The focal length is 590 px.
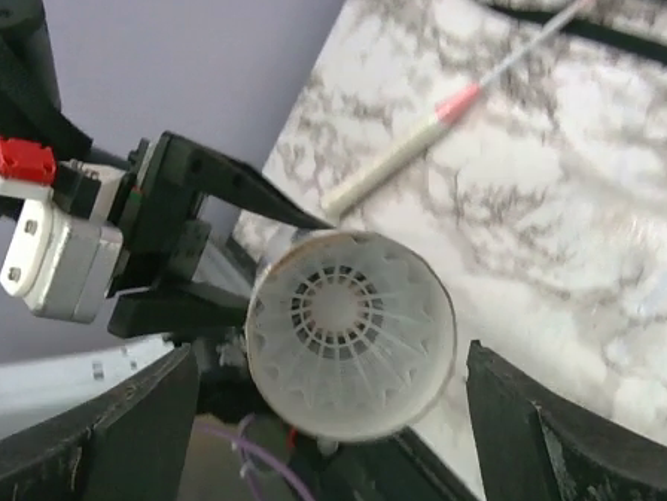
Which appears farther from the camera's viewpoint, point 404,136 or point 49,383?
point 404,136

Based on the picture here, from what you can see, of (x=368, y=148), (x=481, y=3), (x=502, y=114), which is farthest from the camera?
(x=368, y=148)

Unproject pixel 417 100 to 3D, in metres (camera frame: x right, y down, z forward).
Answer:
(0.087, -0.153, 0.606)

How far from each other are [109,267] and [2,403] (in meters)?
0.311

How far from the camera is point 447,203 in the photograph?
54.4 cm

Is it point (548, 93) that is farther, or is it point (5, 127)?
point (548, 93)

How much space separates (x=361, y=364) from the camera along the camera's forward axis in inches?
7.32

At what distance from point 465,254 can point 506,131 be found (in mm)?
113

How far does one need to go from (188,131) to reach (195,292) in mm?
463

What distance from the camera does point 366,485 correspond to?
1.741ft

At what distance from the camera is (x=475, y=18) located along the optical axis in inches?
22.58

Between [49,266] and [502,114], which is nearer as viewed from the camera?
[49,266]

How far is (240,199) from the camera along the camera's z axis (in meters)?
0.317

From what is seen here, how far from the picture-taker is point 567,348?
0.425 metres

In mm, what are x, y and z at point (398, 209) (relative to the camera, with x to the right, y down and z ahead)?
(65, -41, 588)

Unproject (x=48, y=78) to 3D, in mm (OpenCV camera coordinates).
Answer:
(-139, -84, 294)

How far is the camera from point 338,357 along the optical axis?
0.615ft

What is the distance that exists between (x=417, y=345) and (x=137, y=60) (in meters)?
0.616

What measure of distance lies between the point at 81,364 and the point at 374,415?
40.1cm

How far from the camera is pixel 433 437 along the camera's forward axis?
19.36 inches

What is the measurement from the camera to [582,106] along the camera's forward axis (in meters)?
0.466

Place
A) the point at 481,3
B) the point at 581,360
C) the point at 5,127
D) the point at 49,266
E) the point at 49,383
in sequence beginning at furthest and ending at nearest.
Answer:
the point at 481,3
the point at 49,383
the point at 581,360
the point at 5,127
the point at 49,266

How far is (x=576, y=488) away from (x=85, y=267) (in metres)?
0.206
